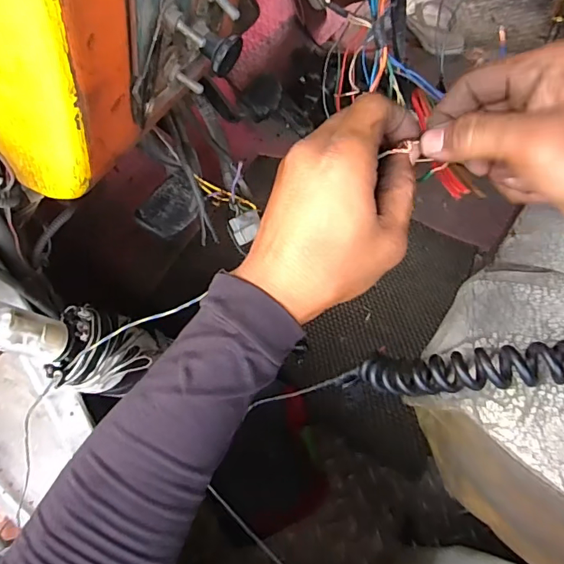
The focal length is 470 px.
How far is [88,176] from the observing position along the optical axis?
0.255 metres

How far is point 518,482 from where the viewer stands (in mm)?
290

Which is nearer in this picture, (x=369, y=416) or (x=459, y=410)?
(x=459, y=410)

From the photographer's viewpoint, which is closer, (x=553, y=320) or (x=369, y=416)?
(x=553, y=320)

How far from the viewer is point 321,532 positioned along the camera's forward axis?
0.552m

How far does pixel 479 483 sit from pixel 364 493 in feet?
0.948

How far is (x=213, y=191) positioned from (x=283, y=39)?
2.234ft

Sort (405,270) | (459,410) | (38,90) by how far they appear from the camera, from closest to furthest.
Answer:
1. (38,90)
2. (459,410)
3. (405,270)

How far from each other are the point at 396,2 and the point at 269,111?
336mm

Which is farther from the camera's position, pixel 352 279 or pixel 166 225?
pixel 166 225

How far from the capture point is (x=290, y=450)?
24.01 inches

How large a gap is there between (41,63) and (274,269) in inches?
5.93

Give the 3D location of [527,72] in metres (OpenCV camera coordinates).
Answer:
(0.120, -0.106, 0.238)

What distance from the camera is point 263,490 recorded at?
0.587 meters

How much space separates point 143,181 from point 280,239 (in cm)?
55.3

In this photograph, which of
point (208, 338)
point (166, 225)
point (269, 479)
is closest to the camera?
point (208, 338)

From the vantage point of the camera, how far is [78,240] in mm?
714

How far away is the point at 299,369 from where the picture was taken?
638 mm

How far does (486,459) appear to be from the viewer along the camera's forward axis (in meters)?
0.299

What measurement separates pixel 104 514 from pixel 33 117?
0.203 metres

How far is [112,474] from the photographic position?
0.239 meters

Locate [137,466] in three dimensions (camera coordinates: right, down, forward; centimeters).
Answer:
(-7.4, 9.1, 23.9)

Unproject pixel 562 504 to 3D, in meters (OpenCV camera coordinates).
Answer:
(0.143, 0.112, 0.279)
